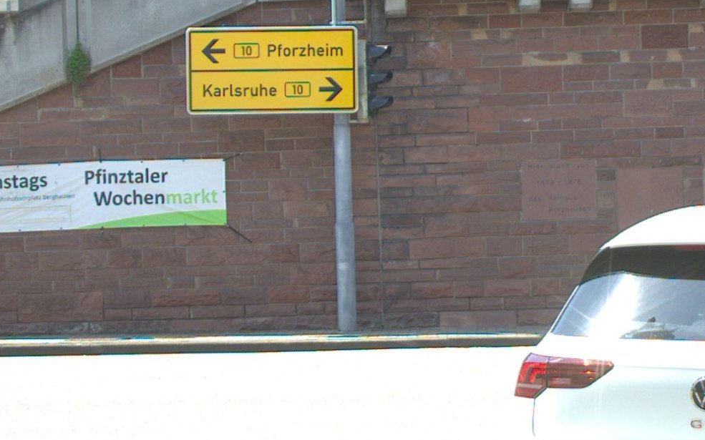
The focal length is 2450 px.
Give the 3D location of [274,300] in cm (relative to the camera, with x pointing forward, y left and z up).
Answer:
(2942, 94, -96)

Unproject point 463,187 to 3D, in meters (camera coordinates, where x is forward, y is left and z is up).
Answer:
(29.51, -1.34, 0.39)

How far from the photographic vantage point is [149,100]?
29252 millimetres

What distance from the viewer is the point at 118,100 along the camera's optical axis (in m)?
29.6

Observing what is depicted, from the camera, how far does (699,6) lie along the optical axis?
29.4m

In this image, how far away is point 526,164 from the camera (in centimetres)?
2949

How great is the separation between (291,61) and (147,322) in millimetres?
3613

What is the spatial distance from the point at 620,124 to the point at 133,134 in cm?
585

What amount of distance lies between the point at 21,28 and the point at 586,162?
6982 millimetres

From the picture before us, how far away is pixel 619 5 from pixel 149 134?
586 cm

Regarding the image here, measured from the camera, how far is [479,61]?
29.5 metres

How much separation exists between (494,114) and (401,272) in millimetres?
2206

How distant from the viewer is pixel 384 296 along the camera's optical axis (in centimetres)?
2945

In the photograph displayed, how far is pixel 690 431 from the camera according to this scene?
25.6 ft

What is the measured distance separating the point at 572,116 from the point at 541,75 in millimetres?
618

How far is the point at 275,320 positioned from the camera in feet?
96.8

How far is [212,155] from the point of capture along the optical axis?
2942 cm

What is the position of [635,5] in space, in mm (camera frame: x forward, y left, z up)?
(29453, -3399, 2568)
